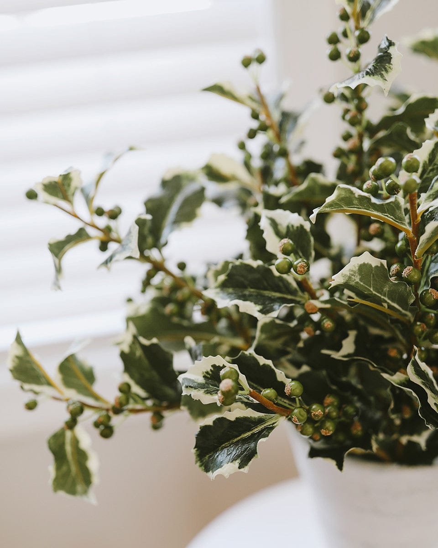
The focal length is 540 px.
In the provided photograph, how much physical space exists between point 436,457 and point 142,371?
253mm

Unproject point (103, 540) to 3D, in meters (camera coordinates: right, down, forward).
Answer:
(-0.19, 0.43, 0.87)

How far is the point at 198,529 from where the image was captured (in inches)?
35.3

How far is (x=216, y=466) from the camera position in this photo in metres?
0.32

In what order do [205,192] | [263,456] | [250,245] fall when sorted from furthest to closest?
[263,456] > [205,192] > [250,245]

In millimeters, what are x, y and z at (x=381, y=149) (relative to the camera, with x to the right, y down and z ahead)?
(142, -109, 471)

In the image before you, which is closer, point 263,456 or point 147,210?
point 147,210

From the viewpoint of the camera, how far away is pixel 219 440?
335 millimetres

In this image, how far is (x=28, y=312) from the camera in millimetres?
892

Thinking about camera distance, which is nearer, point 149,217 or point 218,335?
point 149,217

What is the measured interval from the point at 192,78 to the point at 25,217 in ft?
1.10

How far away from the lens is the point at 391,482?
1.42 feet

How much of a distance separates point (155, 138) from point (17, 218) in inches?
9.9

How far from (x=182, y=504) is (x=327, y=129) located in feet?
2.12

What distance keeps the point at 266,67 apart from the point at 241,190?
0.40 metres

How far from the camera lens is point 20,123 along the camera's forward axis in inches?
31.5

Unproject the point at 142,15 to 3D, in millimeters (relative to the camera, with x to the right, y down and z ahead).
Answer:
(-109, -369, 770)

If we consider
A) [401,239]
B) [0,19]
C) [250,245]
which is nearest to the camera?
[401,239]

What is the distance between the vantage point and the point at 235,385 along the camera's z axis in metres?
0.30

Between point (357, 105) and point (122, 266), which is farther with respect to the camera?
point (122, 266)

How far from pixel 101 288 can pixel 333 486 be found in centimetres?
56

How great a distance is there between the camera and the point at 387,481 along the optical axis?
17.1 inches

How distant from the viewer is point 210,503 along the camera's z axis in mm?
897
